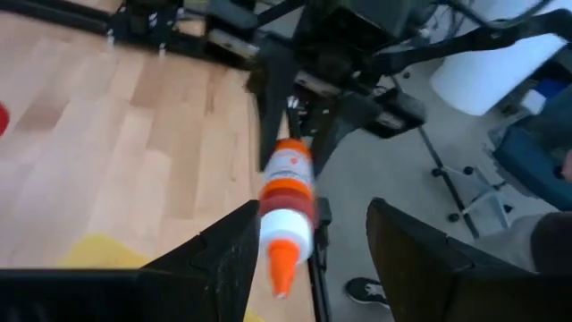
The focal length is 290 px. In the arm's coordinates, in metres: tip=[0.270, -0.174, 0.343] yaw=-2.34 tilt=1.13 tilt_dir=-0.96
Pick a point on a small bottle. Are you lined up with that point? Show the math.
Small bottle: at (287, 209)
Spot straight below the gripper: (284, 251)
Offset right in the picture ≈ 0.001 m
Offset up in the picture ≈ 0.023 m
Picture right, in the arm's axes = (cos(yaw), sin(yaw)) = (cos(-2.34), sin(-2.34)) = (-0.696, -0.718)
Picture up, in the arm's axes = (-sin(yaw), cos(yaw)) = (0.718, -0.696)
Move = offset right × picture right + offset up × picture up = 0.001 × (-0.696, -0.718) + 0.023 × (0.718, -0.696) = (0.016, -0.017) m
Target = tip + move = (0.270, -0.174) + (0.016, -0.017) = (0.286, -0.191) m
Length of the move = √(0.016² + (-0.017)²) = 0.023 m
Lined up (within 0.02 m)? 0.023 ≥ 0.02, so no
